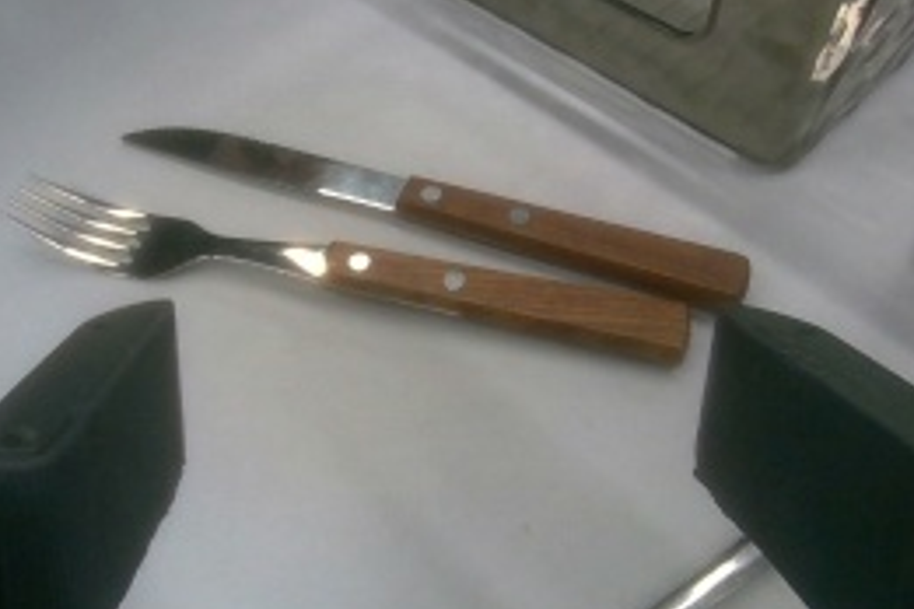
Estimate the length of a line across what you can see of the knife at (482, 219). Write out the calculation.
True span ≈ 20.1 cm
Edges: (136, 133), (747, 286)
Span in pixels = √((747 - 136)² + (286 - 133)²) = 630 px
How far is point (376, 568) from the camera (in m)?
0.179
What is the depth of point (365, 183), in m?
0.240
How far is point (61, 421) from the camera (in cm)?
7.0
